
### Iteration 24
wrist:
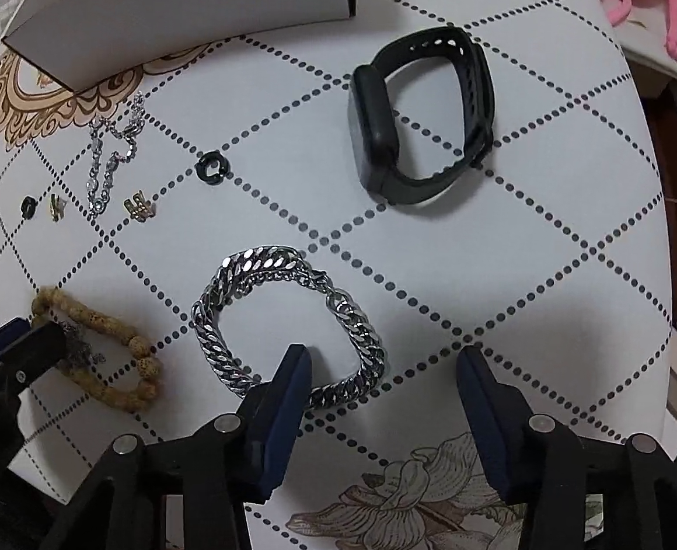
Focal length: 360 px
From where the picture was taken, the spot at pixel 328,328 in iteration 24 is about 13.0 centimetres away.

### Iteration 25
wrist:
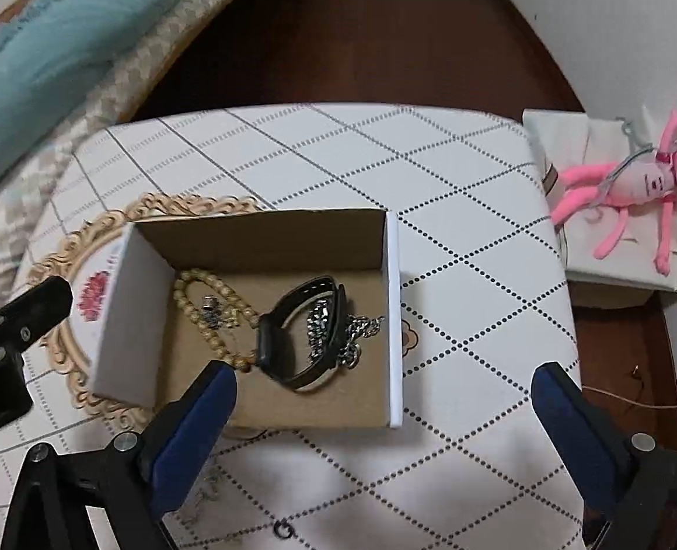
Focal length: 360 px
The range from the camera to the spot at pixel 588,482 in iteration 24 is 5.6 centimetres.
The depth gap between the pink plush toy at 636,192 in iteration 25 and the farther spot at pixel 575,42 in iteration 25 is 30.1 centimetres.
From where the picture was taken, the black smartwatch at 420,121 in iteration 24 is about 13.0 centimetres away.
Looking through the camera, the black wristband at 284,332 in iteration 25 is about 24.3 centimetres away.
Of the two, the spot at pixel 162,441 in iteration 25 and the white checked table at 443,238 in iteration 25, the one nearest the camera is the spot at pixel 162,441 in iteration 25.
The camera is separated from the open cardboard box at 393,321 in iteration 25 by 17.4 centimetres.
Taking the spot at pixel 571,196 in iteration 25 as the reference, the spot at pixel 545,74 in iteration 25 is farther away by 51.5 centimetres.
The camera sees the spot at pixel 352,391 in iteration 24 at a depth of 12.7 centimetres.
